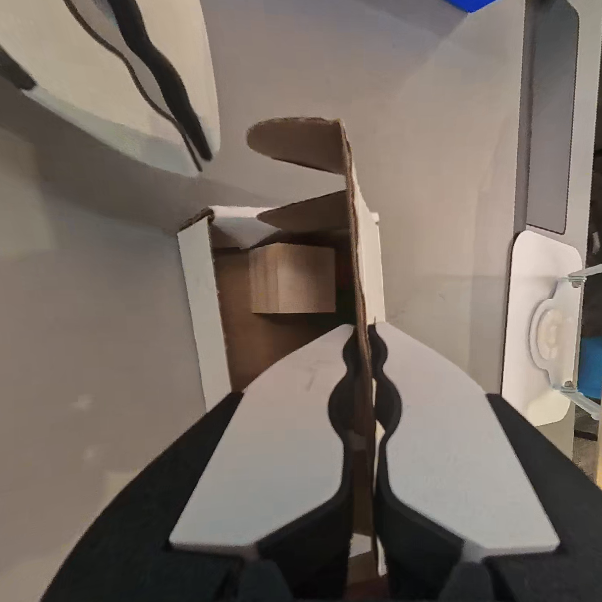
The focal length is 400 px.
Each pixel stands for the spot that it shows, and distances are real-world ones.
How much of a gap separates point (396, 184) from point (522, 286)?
0.667 feet

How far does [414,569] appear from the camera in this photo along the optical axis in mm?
64

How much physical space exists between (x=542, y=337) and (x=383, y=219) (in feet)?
0.859

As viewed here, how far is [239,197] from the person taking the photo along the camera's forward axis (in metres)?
0.266

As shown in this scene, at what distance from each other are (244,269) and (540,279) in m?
0.373

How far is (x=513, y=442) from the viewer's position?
0.072m

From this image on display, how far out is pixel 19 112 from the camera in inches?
8.61

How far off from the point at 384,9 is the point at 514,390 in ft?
1.210

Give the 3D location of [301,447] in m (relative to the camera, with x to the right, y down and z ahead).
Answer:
(0.001, 0.030, 0.078)

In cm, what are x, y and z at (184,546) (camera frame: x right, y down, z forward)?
(-1.8, 3.9, 6.2)

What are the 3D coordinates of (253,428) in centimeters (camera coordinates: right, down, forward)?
(-0.9, 2.8, 8.5)

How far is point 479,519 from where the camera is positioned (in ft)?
0.190

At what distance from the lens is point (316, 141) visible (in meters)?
0.155

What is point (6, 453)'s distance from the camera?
0.205 meters

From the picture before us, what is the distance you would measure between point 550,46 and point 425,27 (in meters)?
0.208

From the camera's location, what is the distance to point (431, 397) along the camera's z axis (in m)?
0.088

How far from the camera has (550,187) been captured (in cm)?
44.9
